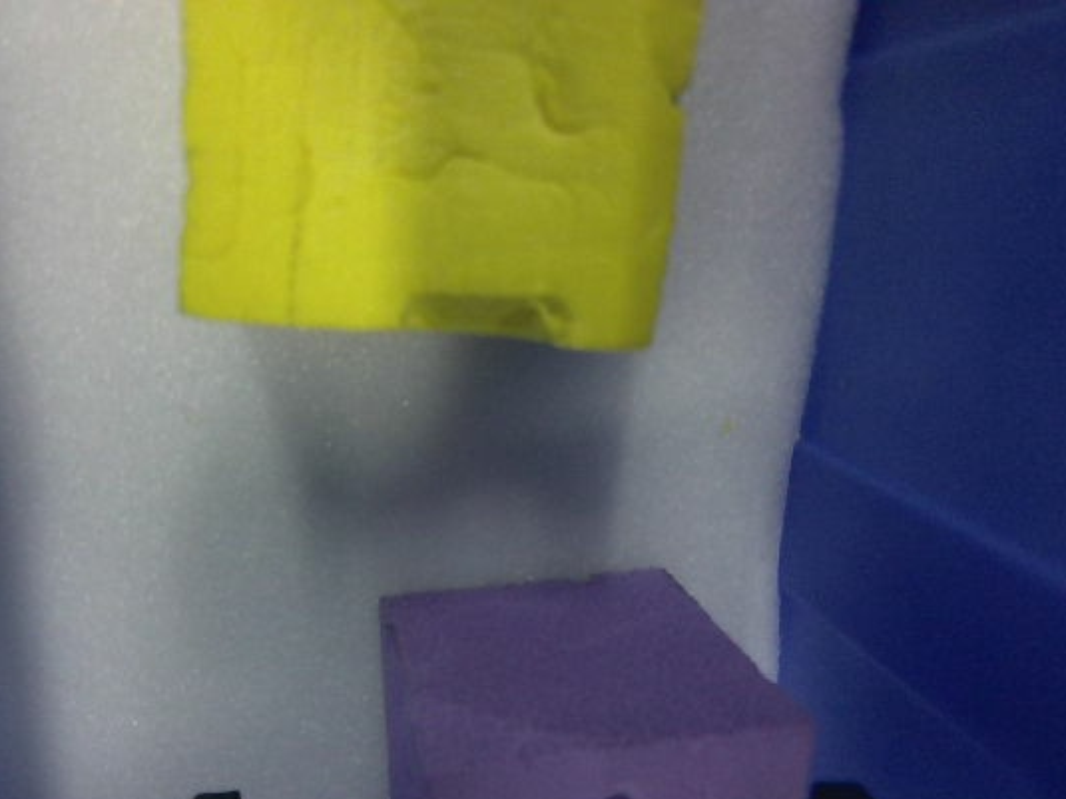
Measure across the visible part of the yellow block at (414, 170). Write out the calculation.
Real size ≈ 5.7 cm
Edges: (189, 167), (675, 174)
Apparent size = √((675 - 189)² + (174 - 167)²) = 486 px
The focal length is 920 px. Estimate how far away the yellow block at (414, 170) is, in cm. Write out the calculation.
Depth = focal length · real size / apparent size = 920 · 5.7 / 486 = 10.8 cm
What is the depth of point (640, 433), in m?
0.18
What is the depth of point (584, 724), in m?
0.14
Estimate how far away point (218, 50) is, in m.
0.10
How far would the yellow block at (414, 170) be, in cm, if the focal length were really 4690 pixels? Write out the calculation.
Depth = focal length · real size / apparent size = 4690 · 5.7 / 486 = 55.0 cm
